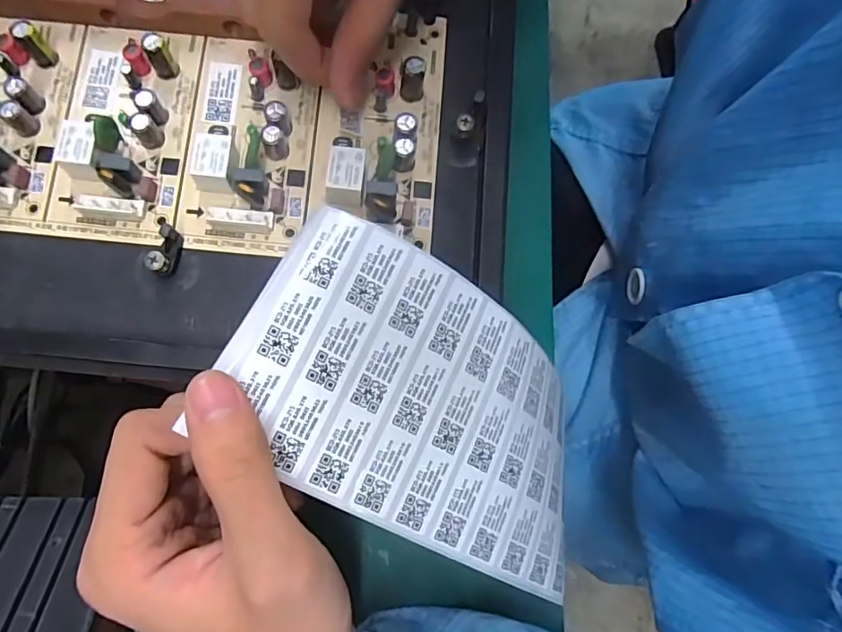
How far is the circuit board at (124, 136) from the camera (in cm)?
22.1
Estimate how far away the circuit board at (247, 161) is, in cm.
22.0
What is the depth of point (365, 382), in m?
0.189
